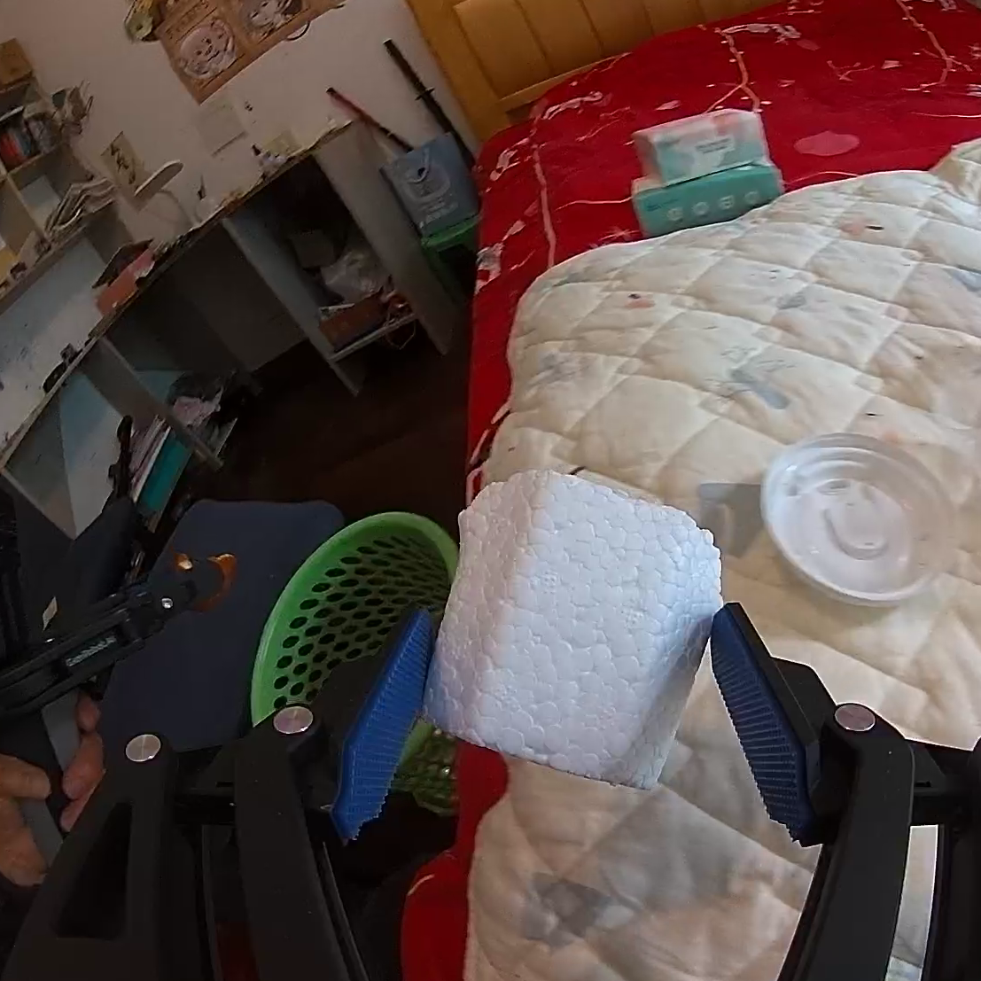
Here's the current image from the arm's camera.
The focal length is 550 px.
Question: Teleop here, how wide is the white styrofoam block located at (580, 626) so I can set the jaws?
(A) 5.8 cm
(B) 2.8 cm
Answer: (A)

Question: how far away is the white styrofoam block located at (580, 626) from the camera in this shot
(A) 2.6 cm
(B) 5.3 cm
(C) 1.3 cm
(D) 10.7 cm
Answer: (D)

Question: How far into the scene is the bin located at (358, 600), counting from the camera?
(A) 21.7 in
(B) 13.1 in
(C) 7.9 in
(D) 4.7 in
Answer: (A)

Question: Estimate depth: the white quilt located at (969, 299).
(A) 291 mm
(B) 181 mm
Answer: (A)

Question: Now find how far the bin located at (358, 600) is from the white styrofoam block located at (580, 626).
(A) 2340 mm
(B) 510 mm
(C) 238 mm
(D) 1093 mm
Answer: (B)

